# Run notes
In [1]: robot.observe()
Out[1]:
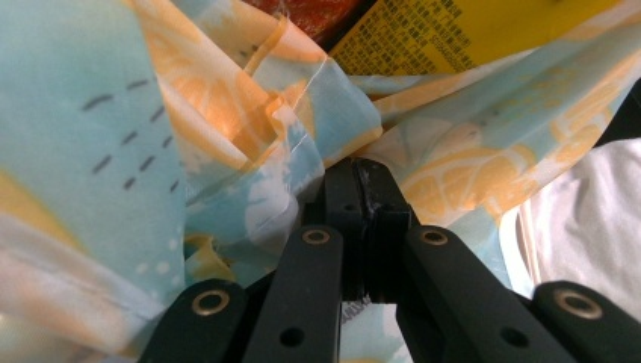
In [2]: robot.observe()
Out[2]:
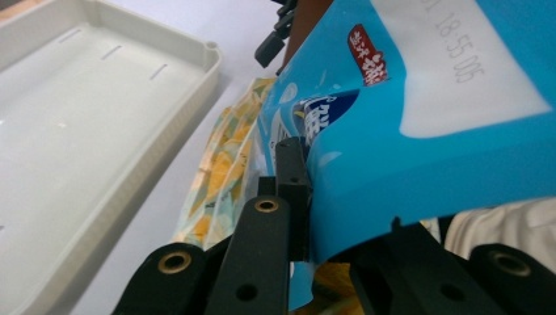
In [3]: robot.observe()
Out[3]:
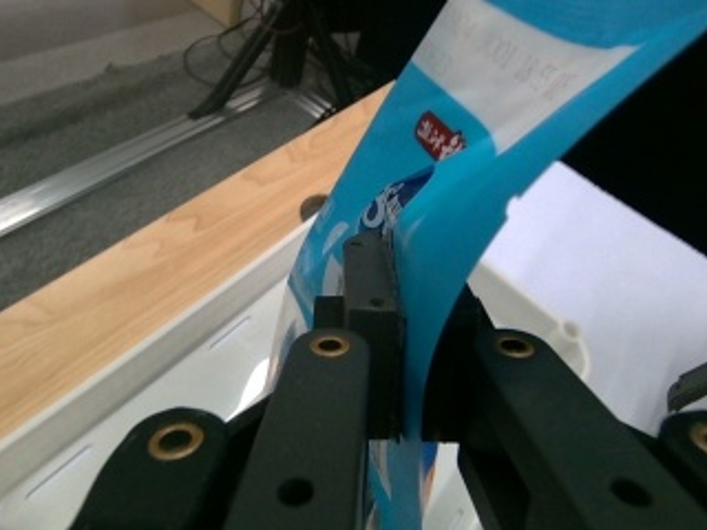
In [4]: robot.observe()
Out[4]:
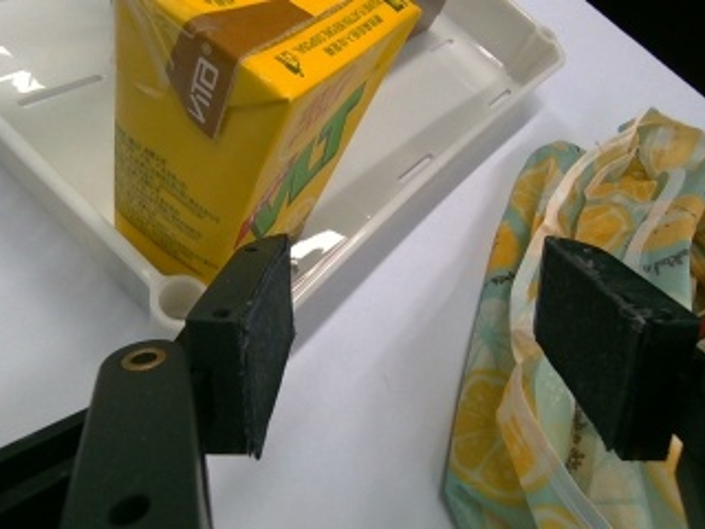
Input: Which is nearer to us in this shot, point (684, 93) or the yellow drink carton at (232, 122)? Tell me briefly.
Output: Going with the yellow drink carton at (232, 122).
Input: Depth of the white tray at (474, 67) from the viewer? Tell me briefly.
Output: The camera is 0.334 metres from the white tray at (474, 67).
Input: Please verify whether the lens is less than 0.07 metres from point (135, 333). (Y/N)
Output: N.
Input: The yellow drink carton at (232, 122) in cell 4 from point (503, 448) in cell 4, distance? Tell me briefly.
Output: Looks like 0.142 metres.
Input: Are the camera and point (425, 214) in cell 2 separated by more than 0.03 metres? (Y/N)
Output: Y.
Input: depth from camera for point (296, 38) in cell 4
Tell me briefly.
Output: I'd say 0.097 metres.
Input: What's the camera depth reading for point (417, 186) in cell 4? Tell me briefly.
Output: 0.196 metres.
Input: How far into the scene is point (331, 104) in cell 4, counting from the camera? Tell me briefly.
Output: It's roughly 0.120 metres from the lens.
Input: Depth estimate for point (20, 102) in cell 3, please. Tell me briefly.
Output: About 1.292 metres from the camera.
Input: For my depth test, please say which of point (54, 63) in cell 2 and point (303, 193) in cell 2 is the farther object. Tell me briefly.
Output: Point (54, 63) in cell 2 is the more distant one.
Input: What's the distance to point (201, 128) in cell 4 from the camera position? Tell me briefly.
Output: Roughly 0.102 metres.
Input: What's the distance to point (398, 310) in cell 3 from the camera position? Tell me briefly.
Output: Looks like 0.082 metres.
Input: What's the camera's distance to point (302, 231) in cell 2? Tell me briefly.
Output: I'd say 0.082 metres.
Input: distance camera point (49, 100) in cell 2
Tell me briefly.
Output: Close to 0.289 metres.
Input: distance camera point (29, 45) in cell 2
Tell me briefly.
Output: Somewhere near 0.314 metres.
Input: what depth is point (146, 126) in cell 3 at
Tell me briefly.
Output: Somewhere near 1.356 metres.
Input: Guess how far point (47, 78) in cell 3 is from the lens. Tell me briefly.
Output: It's 1.372 metres away.
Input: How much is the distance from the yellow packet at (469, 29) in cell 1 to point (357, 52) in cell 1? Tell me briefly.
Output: About 0.030 metres, straight-line.
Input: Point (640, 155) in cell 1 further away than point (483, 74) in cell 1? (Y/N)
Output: Y.
